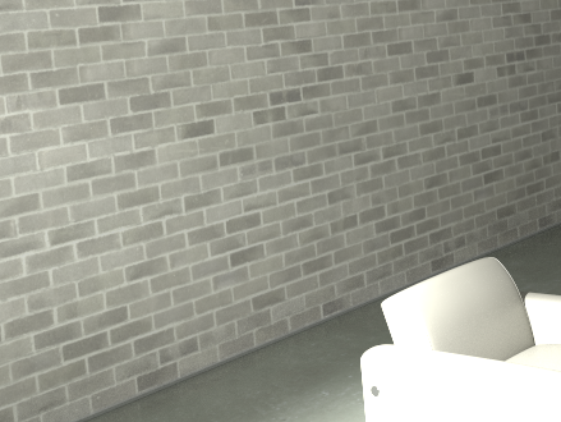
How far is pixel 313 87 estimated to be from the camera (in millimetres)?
6312

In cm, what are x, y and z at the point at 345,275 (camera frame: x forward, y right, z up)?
(660, 38, -37)

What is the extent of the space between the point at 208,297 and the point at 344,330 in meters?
0.87

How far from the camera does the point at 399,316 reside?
13.4 feet

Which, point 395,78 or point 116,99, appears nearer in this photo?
point 116,99

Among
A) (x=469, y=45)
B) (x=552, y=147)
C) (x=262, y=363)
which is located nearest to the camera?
(x=262, y=363)

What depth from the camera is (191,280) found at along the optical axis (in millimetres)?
5703

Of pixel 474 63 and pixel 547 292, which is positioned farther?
pixel 474 63

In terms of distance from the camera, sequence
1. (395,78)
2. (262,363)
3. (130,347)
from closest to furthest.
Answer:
(130,347), (262,363), (395,78)

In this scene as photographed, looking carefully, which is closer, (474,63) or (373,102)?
(373,102)

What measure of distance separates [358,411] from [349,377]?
452mm

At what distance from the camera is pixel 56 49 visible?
5.02 meters

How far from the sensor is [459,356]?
153 inches

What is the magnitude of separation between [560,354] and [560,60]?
4576 mm

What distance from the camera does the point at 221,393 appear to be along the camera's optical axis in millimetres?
5439

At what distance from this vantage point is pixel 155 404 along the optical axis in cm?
538

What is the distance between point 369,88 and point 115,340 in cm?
227

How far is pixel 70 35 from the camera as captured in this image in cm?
508

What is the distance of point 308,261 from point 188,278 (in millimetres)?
901

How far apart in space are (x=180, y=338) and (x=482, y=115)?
2953 millimetres

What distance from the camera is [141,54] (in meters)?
5.38

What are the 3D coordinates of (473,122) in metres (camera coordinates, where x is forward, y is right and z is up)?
(7.52, 1.29, 0.59)

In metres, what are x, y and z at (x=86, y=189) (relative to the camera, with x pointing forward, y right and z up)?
(5.19, -0.88, 0.10)
